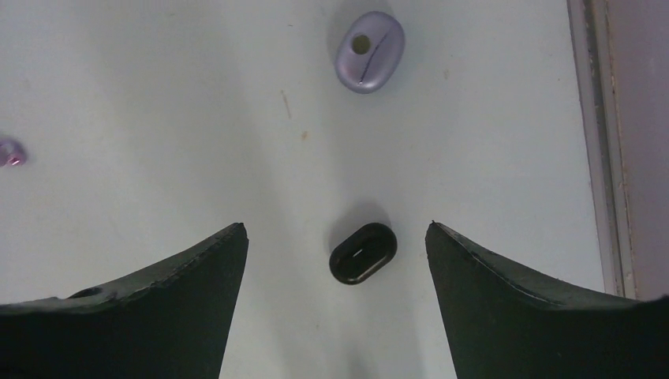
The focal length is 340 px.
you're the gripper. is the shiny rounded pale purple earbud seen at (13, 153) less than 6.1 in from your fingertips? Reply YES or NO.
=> NO
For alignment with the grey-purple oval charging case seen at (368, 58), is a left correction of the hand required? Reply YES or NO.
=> NO
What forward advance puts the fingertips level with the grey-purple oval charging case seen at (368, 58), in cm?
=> ~16.3 cm
